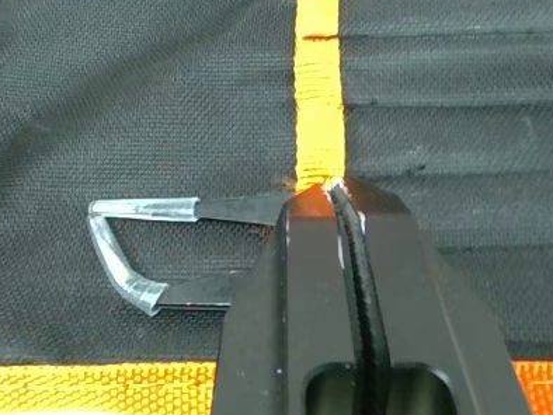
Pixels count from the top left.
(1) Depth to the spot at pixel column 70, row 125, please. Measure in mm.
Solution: 122 millimetres.
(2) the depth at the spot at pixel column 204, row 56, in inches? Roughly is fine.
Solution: 5 inches.
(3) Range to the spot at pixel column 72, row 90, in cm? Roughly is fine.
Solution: 13 centimetres.
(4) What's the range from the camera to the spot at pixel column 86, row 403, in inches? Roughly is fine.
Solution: 4 inches.
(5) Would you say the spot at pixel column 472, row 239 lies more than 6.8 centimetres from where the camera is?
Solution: Yes.
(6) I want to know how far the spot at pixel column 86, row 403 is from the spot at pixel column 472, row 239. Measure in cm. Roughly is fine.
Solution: 7 centimetres.
